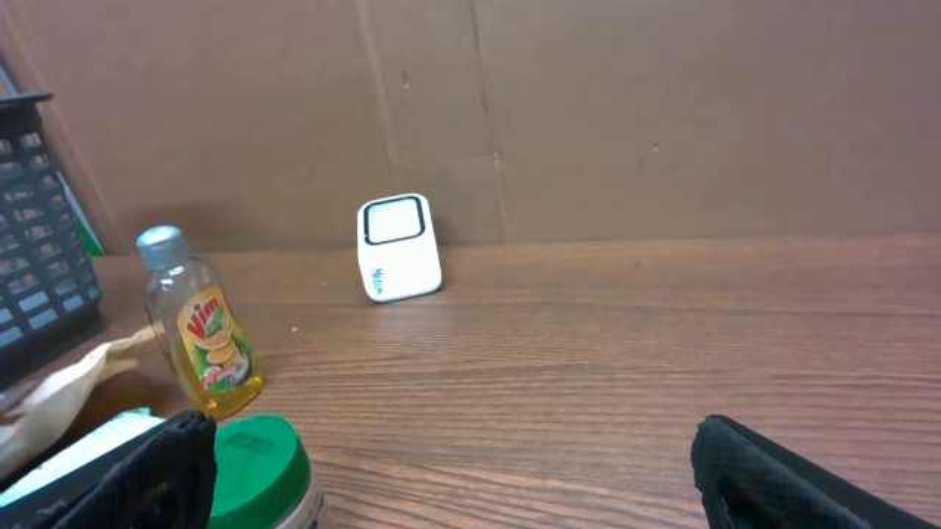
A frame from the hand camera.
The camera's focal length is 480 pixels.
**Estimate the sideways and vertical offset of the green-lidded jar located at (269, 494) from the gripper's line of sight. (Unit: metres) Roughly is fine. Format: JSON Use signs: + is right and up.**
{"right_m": -0.09, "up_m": -0.12}

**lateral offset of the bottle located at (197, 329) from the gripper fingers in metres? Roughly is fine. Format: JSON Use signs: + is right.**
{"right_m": -0.22}

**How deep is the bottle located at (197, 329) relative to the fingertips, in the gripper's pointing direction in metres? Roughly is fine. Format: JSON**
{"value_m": 0.25}

